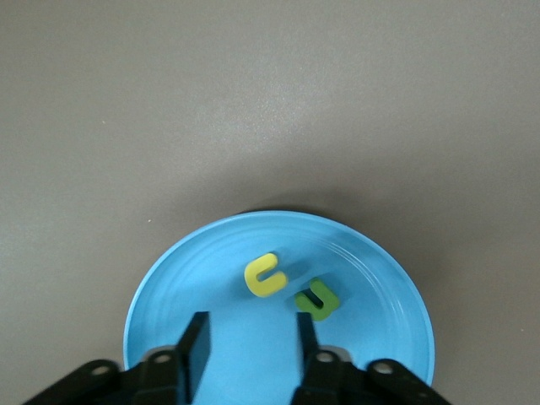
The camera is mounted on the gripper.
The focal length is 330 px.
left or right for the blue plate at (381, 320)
Right

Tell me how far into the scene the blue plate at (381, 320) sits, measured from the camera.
About 21 cm

